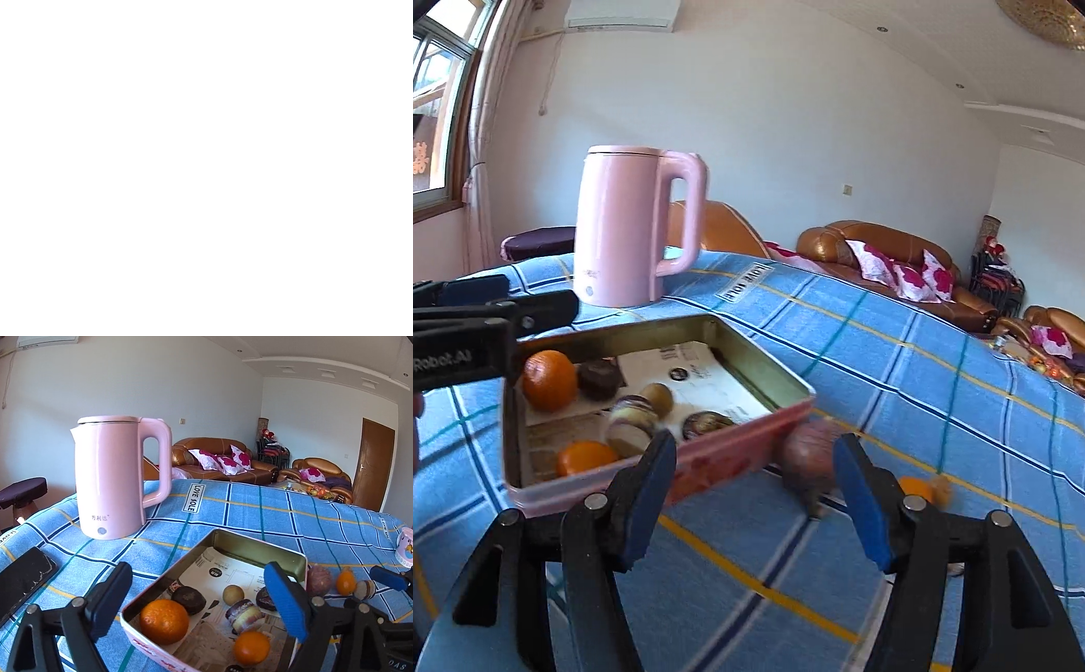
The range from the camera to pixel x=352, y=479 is 3.075 m.
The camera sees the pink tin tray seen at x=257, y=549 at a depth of 0.261 m.
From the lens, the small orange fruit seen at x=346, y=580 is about 0.199 m away.
